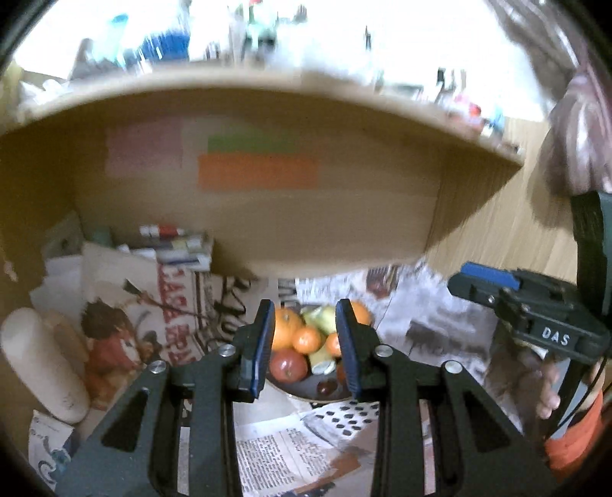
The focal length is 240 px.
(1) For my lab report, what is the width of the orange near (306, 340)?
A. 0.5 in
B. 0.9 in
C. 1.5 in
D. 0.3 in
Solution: C
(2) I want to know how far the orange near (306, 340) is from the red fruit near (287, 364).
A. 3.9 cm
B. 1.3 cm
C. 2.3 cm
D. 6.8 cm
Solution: A
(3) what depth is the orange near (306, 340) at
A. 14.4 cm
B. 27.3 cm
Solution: B
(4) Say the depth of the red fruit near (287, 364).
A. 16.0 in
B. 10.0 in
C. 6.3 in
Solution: B
